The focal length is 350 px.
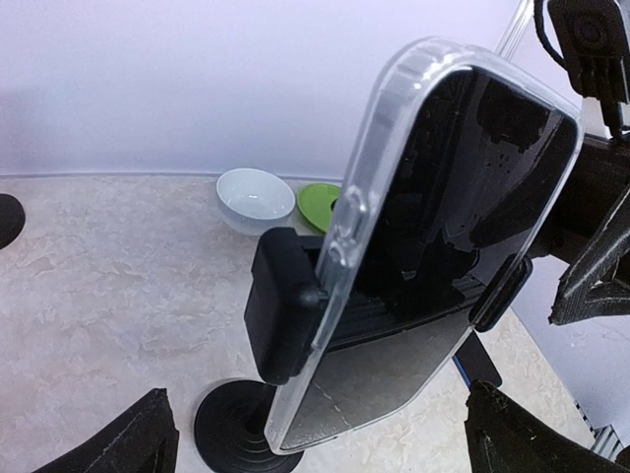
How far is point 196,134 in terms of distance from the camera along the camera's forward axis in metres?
0.559

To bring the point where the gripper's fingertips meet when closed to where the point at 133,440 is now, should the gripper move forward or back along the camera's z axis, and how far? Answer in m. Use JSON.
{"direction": "back", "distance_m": 0.025}

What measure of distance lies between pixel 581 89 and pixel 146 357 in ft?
1.357

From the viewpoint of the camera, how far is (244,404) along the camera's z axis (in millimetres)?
318

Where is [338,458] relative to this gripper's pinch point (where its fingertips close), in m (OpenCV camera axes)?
(0.022, 0.181, 0.220)

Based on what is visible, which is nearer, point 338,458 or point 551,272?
point 338,458

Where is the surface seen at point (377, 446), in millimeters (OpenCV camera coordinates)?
(68, 233, 335)

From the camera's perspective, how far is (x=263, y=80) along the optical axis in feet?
1.750

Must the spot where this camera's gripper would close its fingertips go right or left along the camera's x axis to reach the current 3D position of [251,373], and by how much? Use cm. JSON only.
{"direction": "left", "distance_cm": 7.2}

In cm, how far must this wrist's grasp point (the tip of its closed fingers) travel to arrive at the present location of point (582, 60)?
16.6

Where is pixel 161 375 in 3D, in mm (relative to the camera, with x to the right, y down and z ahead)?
(-160, 144, 318)

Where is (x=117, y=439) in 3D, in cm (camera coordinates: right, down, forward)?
(-4.7, 4.8, 6.4)

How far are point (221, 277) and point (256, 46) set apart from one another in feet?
1.164

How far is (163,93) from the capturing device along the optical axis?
1.576 ft

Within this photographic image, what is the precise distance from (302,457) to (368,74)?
0.612 meters

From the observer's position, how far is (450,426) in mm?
380

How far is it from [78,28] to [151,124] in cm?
20.6

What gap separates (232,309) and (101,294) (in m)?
0.164

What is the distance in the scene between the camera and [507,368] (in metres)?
0.487

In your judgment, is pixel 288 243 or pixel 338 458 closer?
pixel 288 243

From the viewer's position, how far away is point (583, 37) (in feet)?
0.309

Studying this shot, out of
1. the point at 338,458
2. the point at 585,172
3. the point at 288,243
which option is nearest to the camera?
the point at 288,243

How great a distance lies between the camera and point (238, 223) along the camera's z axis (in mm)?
465

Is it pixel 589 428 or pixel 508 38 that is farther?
pixel 508 38

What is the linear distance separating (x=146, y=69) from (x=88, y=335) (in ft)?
1.252

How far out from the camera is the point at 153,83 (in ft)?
1.512

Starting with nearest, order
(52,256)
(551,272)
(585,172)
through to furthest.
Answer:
(585,172) → (52,256) → (551,272)
